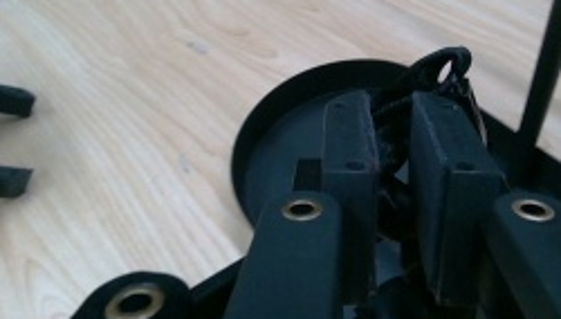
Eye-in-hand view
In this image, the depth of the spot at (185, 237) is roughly 317 mm.
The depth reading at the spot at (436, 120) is 91 mm.
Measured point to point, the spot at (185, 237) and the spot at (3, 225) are 127 mm apart.
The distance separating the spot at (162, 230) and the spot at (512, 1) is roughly 329 mm.
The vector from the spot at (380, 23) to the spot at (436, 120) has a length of 332 mm.
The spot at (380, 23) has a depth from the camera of 400 mm.
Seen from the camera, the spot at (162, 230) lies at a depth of 323 mm.
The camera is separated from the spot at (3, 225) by 352 mm.
